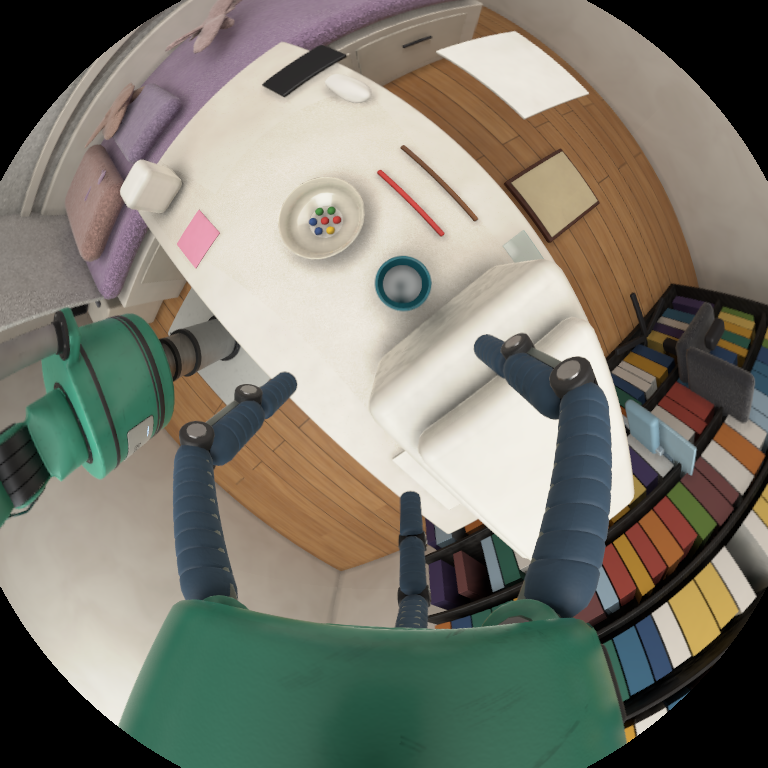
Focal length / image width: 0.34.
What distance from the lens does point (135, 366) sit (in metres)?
0.374

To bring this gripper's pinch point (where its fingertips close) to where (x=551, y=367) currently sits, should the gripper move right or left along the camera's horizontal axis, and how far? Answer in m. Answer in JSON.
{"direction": "right", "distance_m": 0.053}

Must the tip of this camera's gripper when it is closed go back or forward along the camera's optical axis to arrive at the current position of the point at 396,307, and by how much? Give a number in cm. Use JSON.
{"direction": "forward", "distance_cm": 19.5}

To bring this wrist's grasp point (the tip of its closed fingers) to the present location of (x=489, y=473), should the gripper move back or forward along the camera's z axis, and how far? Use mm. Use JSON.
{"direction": "forward", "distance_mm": 97}

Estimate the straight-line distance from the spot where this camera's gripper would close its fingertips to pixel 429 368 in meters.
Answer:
0.127

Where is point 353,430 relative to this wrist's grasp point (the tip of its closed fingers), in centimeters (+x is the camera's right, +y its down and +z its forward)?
(-7.2, 7.9, 38.8)

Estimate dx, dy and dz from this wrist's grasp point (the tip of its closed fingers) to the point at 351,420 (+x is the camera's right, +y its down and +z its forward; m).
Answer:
(-0.075, 0.056, 0.380)

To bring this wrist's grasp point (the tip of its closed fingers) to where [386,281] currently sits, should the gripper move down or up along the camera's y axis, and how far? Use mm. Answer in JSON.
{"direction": "up", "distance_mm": 201}

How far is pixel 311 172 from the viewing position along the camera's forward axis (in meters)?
0.365

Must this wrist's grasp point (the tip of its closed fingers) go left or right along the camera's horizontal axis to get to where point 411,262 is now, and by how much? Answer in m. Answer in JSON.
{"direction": "right", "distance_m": 0.035}

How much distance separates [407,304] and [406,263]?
0.068m

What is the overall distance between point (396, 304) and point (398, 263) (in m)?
0.069

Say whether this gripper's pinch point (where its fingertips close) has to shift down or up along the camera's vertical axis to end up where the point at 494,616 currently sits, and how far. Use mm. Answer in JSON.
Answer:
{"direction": "down", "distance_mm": 20}

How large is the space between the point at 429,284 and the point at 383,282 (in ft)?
0.387

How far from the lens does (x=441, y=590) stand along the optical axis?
0.937 m

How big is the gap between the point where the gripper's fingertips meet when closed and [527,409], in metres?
0.152

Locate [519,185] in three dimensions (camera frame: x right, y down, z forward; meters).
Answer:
(0.624, -0.914, 0.844)

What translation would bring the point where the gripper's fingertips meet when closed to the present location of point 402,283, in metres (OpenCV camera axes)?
(0.026, -0.197, 0.269)

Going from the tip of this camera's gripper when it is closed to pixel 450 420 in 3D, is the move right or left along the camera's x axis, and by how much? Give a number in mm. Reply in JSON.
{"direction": "right", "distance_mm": 63}

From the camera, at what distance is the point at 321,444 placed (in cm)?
144.2
